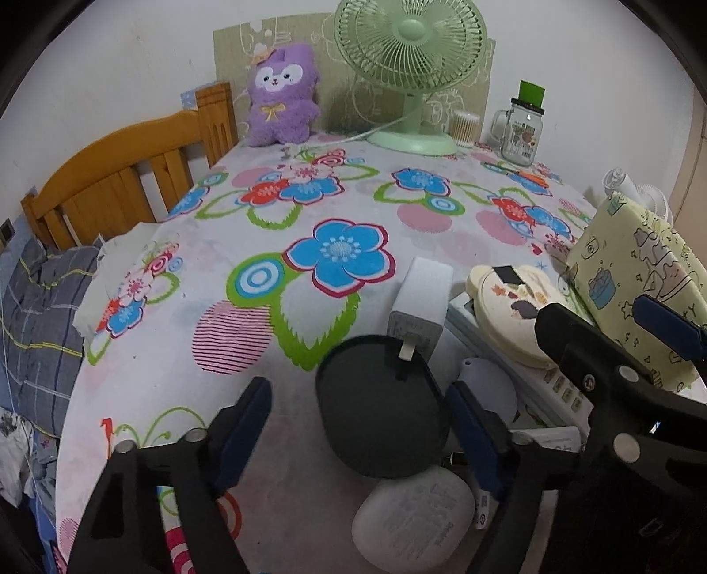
- Which object lies further away from the lens, the spot at pixel (391, 91) or the spot at pixel (284, 523)?
A: the spot at pixel (284, 523)
B: the spot at pixel (391, 91)
- B: the spot at pixel (391, 91)
- Is it the case that the spot at pixel (127, 343) lies farther from the camera than the spot at pixel (256, 218)?
A: Yes
B: No
- B: No
- Which object has the greater depth, the spot at pixel (477, 256) or the spot at pixel (298, 402)?
A: the spot at pixel (298, 402)
B: the spot at pixel (477, 256)
- B: the spot at pixel (477, 256)
